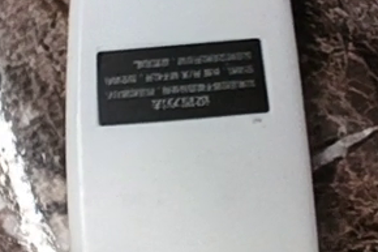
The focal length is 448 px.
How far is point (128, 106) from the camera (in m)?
0.094
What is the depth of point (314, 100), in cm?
11.6
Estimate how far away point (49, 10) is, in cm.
11.8
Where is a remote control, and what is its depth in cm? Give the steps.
Pixel: (194, 151)
Edges: (65, 146), (305, 129)
Apparent size = √((305 − 65)² + (146 − 129)²) = 241 px
Real size ≈ 5.2 cm
Depth = focal length × real size / apparent size = 448 × 5.2 / 241 = 9.7 cm
